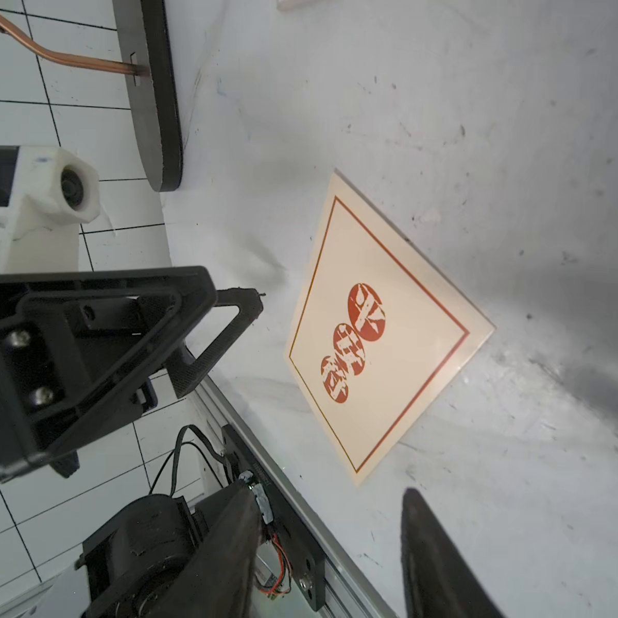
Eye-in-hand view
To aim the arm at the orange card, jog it 27 millimeters to the right and 8 millimeters up.
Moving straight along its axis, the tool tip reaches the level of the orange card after 78 millimeters.
